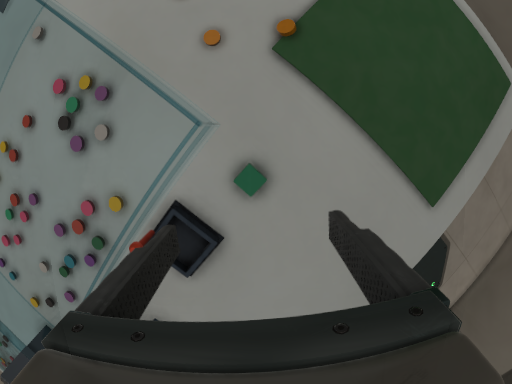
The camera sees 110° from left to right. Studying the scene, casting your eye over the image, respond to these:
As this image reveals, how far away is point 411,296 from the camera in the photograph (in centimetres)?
7.1

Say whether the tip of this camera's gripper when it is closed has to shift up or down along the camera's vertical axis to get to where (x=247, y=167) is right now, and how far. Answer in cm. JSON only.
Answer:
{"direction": "up", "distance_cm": 6.7}

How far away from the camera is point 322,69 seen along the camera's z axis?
1.155ft

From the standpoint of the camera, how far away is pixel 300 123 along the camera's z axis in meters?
0.379

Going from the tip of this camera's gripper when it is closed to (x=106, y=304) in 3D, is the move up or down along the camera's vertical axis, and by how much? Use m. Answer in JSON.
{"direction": "down", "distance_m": 0.018}

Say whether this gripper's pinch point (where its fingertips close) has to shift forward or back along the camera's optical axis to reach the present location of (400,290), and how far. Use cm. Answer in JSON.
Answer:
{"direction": "back", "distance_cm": 11.5}

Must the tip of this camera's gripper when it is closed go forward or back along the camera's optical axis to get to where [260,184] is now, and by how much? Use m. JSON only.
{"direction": "forward", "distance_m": 0.180}

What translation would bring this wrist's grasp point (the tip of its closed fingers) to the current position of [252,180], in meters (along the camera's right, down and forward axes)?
(-0.002, -0.049, 0.178)

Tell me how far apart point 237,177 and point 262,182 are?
3.7 cm

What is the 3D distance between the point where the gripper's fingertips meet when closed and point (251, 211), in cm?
20.6

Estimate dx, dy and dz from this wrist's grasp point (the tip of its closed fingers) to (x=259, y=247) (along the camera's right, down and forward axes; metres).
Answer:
(0.009, 0.058, 0.221)

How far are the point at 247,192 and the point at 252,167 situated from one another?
0.123ft

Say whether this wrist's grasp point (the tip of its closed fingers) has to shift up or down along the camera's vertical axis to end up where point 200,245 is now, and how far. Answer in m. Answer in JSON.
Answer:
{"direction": "down", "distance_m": 0.055}

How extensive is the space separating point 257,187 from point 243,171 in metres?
0.031

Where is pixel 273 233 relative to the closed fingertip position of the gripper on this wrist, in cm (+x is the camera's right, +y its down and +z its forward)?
(3.1, 3.4, 21.5)

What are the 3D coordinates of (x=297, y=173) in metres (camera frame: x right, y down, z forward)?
(0.063, -0.028, 0.397)

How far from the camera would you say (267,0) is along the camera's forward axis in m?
0.333

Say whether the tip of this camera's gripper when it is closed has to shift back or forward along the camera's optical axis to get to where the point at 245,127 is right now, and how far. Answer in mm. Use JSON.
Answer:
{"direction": "forward", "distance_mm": 176}

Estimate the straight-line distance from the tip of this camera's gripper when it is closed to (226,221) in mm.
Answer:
216

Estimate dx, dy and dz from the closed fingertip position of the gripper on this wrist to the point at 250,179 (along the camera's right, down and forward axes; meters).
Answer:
(-0.005, -0.050, 0.178)
